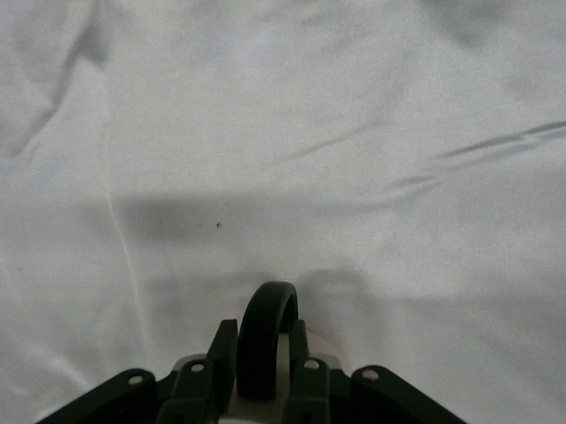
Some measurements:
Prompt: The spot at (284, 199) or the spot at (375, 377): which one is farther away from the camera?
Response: the spot at (284, 199)

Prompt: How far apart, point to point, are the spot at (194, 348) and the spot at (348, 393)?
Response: 14.5 centimeters

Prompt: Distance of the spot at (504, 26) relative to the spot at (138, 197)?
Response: 22.9 centimeters

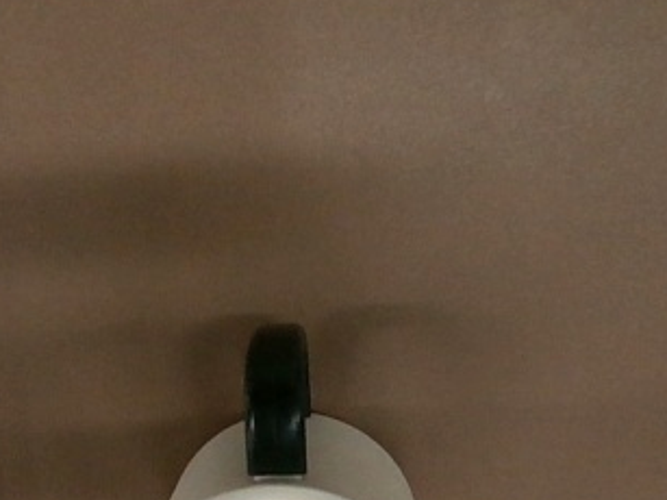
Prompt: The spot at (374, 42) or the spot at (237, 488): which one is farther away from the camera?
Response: the spot at (374, 42)

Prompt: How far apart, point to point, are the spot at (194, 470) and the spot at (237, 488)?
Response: 5.3 centimeters

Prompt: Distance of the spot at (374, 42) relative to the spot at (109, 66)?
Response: 8.6 centimeters

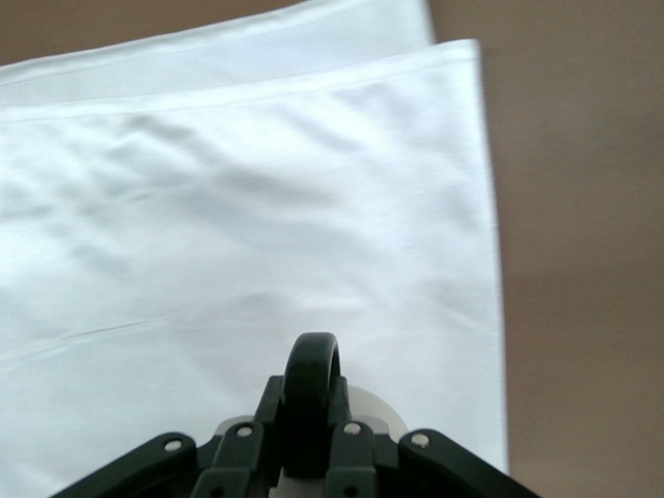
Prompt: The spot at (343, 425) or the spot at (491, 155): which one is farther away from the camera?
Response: the spot at (491, 155)

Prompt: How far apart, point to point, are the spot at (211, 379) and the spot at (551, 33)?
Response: 29.4 centimeters

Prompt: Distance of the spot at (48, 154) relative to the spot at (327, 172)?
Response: 17.3 centimeters

